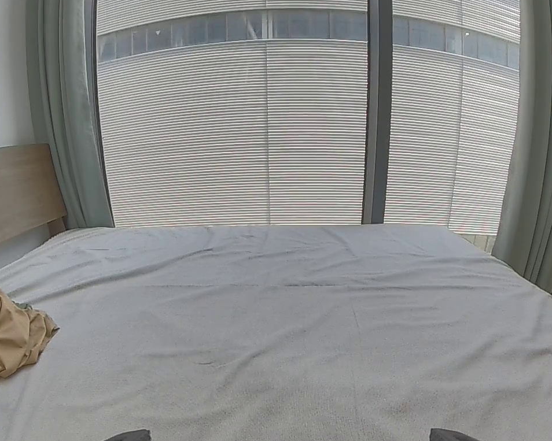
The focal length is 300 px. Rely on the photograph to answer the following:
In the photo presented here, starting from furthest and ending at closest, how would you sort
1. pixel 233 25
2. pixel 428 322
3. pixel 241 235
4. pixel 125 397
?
pixel 233 25 → pixel 241 235 → pixel 428 322 → pixel 125 397

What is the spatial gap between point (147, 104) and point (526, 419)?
1.791 metres

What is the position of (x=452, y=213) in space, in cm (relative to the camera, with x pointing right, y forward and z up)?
(90.9, 142.8, 6.5)

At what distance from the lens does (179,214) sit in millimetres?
1563

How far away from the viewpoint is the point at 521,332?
491 mm

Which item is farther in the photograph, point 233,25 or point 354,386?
point 233,25

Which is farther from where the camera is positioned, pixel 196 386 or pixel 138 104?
pixel 138 104

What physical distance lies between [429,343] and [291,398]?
0.291 meters

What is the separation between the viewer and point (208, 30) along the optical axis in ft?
4.574

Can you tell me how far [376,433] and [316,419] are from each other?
0.082m

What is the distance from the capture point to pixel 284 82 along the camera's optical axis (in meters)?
1.438

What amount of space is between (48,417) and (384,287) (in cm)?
76.4

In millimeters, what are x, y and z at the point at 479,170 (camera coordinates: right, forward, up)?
(1031, 1364, 294)

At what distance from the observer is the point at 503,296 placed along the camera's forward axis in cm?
65.8

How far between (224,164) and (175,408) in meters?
1.281

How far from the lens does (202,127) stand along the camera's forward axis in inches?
58.62

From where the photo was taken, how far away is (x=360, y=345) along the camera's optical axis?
0.499 m

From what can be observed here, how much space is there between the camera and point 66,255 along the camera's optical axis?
3.478ft

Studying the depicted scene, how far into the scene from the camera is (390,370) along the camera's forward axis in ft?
1.392

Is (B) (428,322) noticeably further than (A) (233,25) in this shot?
No

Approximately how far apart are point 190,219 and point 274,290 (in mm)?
967

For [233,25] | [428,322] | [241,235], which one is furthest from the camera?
[233,25]

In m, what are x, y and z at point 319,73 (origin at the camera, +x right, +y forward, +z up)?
(0.202, 1.424, 0.724)
